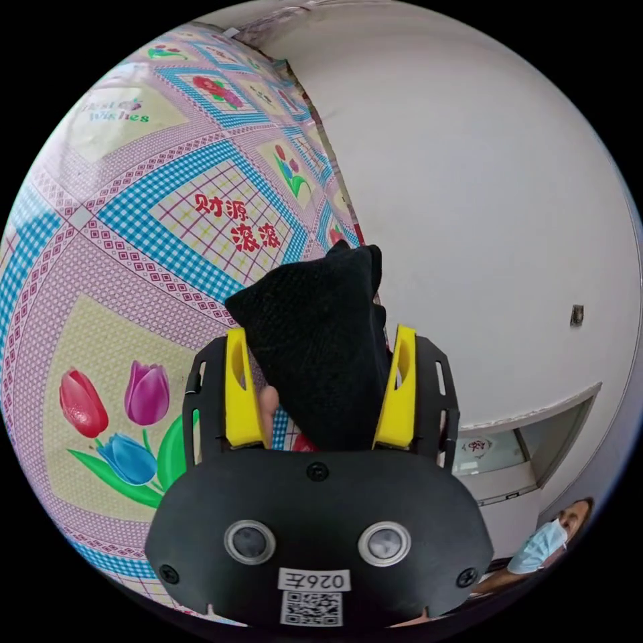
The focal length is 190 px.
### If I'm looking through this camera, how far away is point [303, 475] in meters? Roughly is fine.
~0.04 m

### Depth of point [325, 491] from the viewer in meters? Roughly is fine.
~0.04 m

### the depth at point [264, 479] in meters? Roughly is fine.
~0.04 m

